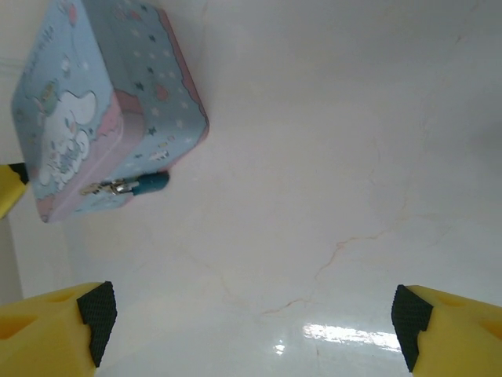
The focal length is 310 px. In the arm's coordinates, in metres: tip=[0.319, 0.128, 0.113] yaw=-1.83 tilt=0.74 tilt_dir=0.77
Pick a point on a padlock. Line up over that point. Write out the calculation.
Padlock: at (149, 183)
Spot straight below the gripper: (364, 232)
Offset right in the image ≈ -0.177 m
Offset up in the image ≈ 0.017 m
Image right, in the arm's axes = (cos(yaw), sin(yaw)) = (cos(-1.83), sin(-1.83)) = (-0.256, -0.967)
Image up, in the arm's axes = (-sin(yaw), cos(yaw)) = (0.967, -0.256)
Move = offset right × image right + offset up × image up = -0.177 × (-0.256, -0.967) + 0.017 × (0.967, -0.256) = (0.062, 0.167) m
Target = tip + move = (0.319, 0.128) + (0.062, 0.167) = (0.381, 0.295) m
Length of the move = √(0.062² + 0.167²) = 0.178 m
Lined up to begin with (within 0.02 m)? 0.178 ≥ 0.02, so no
